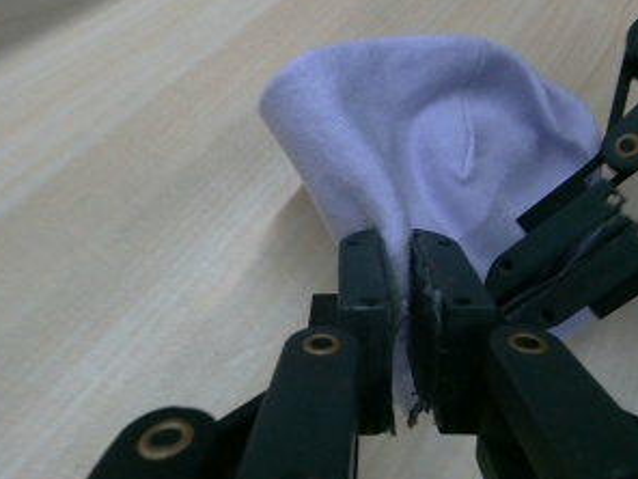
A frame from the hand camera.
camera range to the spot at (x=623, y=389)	5.0 in
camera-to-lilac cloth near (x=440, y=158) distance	5.0 in
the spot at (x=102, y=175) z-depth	5.5 in
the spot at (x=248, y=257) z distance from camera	5.3 in
